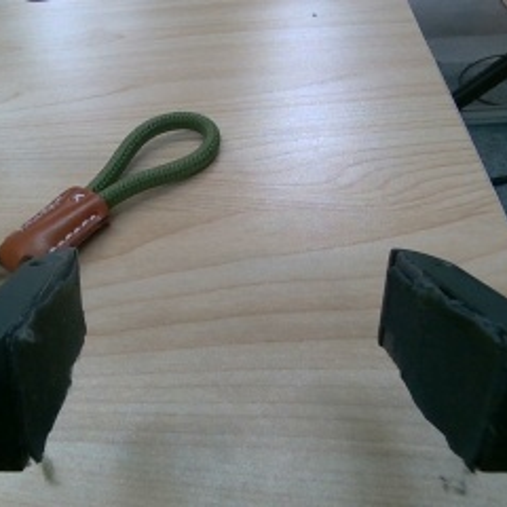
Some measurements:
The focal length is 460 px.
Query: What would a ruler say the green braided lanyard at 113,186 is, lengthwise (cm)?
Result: Probably 5.9 centimeters.
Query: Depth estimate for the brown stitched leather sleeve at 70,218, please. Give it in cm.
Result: Roughly 16.0 centimeters.
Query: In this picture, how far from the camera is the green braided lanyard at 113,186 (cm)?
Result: The depth is 17.2 centimeters.
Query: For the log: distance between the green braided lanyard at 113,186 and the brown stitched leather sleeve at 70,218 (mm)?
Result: Around 21 millimeters.
